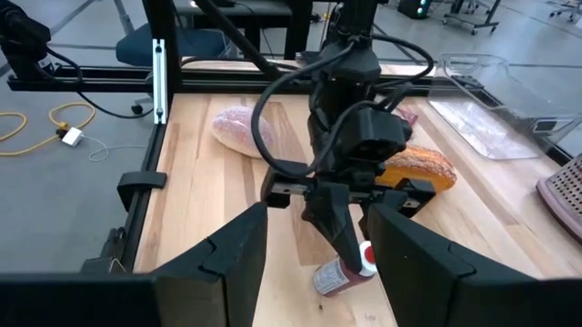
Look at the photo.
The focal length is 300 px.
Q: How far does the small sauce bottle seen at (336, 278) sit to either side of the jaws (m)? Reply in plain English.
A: The side offset from the fingertips to the small sauce bottle seen at (336, 278) works out to 0.033 meters to the right.
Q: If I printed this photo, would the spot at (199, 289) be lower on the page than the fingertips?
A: Yes.
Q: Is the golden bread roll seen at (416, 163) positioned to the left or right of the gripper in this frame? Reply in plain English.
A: To center on the golden bread roll seen at (416, 163), the arm must translate right.
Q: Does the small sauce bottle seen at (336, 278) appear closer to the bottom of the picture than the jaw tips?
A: Yes.
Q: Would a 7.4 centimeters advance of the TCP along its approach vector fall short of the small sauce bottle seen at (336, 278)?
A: yes
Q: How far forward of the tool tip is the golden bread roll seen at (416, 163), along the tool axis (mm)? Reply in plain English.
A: Looking down the gripper's axis, the fingertips are behind the golden bread roll seen at (416, 163) by 308 millimeters.
